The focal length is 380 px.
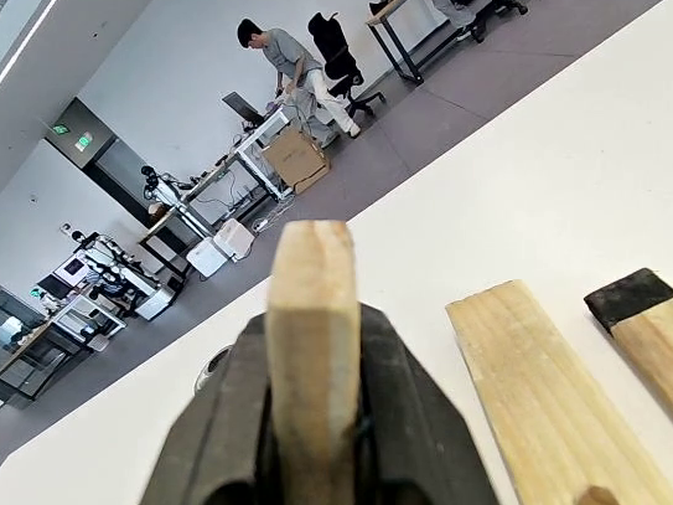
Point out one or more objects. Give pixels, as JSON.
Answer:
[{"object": "short crossbar", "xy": [312, 315]}]

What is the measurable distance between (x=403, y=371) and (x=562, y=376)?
10.6cm

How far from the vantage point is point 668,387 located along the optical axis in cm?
12.3

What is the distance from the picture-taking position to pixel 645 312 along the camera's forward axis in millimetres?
145

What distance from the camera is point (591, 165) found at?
0.240m

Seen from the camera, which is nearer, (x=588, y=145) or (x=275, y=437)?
(x=275, y=437)

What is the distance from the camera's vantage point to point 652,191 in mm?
198

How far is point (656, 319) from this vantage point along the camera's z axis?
0.140m

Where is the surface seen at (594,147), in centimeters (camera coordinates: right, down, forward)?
(16.8, -6.8, 25.0)

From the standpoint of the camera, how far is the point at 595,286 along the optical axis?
0.578 ft

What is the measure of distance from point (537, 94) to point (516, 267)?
210mm

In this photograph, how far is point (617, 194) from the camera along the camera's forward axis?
0.692ft

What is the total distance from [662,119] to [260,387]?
28.8 centimetres

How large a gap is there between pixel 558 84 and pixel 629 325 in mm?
270

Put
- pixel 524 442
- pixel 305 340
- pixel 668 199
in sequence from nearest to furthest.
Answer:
pixel 305 340 → pixel 524 442 → pixel 668 199

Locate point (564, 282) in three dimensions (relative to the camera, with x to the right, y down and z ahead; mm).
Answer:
(114, 15, 189)

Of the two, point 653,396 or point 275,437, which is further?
point 653,396

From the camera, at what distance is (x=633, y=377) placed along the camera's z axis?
0.454 feet
